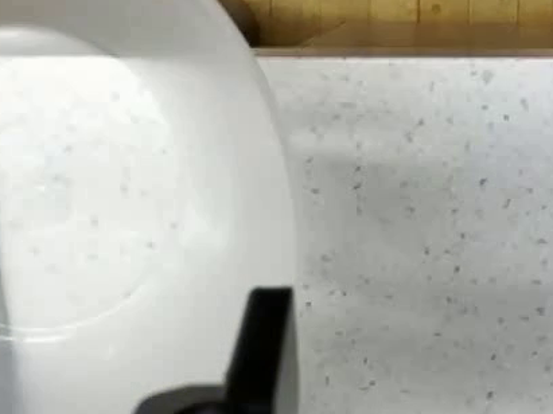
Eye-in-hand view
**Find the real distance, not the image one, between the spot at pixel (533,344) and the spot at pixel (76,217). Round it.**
~16cm.

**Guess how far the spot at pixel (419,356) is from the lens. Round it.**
~33cm.

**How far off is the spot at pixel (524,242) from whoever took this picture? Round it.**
~32cm.

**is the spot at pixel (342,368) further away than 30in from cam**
No.

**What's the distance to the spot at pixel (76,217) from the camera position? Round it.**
~34cm.

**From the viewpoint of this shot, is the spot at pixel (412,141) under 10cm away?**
No.

